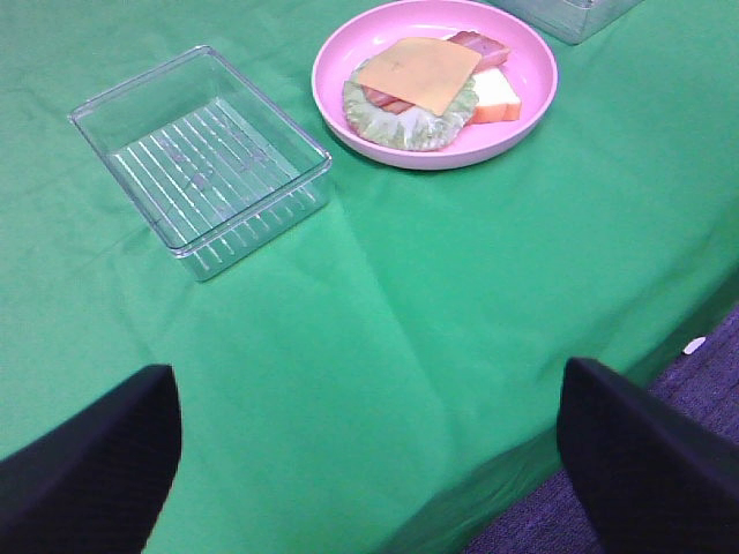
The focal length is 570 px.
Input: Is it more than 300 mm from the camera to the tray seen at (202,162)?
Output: yes
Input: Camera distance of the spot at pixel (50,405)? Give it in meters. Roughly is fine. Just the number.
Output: 0.37
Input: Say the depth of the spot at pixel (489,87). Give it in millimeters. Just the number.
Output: 485
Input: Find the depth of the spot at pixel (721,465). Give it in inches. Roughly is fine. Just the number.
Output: 3
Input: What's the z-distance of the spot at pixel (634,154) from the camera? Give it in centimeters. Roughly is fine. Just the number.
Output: 46
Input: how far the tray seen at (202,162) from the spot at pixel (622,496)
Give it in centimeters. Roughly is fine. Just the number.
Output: 45
